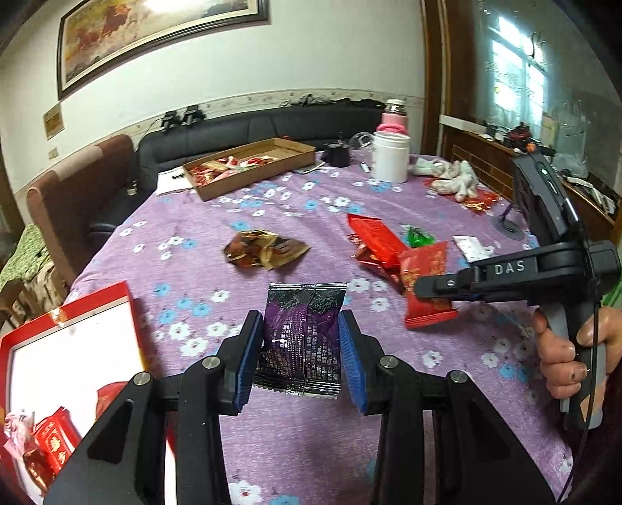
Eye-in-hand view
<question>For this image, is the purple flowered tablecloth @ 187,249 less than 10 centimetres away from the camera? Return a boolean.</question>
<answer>false</answer>
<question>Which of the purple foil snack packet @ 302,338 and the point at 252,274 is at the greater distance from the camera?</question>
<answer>The point at 252,274 is farther.</answer>
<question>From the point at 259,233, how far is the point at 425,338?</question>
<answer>Close to 20.7 centimetres.</answer>
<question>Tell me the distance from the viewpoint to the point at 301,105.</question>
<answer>I'd say 136.0 centimetres.</answer>
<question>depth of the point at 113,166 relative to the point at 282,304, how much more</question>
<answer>About 101.3 centimetres further away.</answer>
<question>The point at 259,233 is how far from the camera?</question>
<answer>It's about 27.0 centimetres away.</answer>
